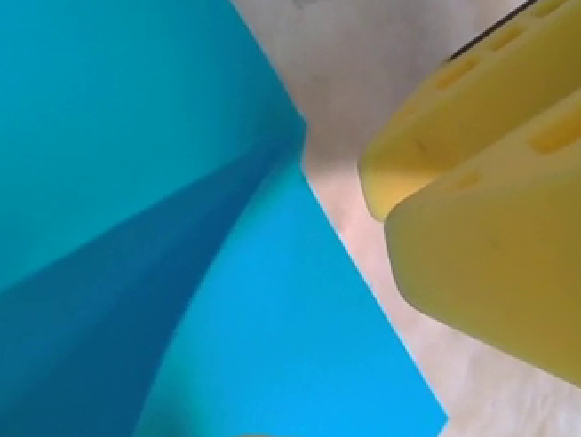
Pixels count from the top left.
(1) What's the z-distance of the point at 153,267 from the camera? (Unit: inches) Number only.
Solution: 5.0
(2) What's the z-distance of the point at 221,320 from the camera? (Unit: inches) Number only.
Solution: 5.4
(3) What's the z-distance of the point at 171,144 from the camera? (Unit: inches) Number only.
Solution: 5.1
